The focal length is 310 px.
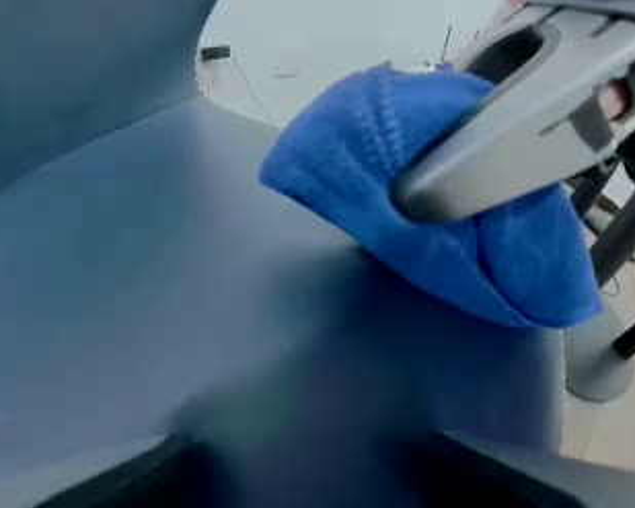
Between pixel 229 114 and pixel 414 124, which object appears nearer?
pixel 414 124

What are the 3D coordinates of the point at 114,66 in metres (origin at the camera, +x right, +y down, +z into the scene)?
(-0.166, -0.159, 0.212)

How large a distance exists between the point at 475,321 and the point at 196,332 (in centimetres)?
13.8

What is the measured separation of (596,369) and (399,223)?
2.981ft

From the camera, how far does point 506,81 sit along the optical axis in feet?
0.303

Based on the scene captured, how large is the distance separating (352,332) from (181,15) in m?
0.313

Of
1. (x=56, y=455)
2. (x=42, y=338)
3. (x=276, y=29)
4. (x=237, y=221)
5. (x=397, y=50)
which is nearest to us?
(x=56, y=455)

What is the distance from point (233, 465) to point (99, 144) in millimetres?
260

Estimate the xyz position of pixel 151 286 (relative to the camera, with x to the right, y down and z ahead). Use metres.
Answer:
(-0.080, 0.015, 0.137)

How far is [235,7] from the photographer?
0.649 m

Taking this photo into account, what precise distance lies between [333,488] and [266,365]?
0.054 m

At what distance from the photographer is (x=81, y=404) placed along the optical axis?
0.303 feet

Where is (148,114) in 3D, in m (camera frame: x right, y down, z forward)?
(-0.159, -0.137, 0.265)

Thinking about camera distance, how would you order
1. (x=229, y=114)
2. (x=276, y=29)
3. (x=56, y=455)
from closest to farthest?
(x=56, y=455)
(x=229, y=114)
(x=276, y=29)

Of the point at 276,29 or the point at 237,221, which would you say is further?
the point at 276,29

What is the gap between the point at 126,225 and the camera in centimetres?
16.4

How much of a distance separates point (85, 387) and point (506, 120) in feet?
0.576

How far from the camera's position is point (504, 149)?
8.6 centimetres

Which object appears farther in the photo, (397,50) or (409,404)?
(397,50)

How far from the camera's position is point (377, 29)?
37.03 inches

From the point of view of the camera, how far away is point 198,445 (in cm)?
9.2

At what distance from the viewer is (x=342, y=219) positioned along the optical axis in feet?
0.393

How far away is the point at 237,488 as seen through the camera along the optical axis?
3.29 inches
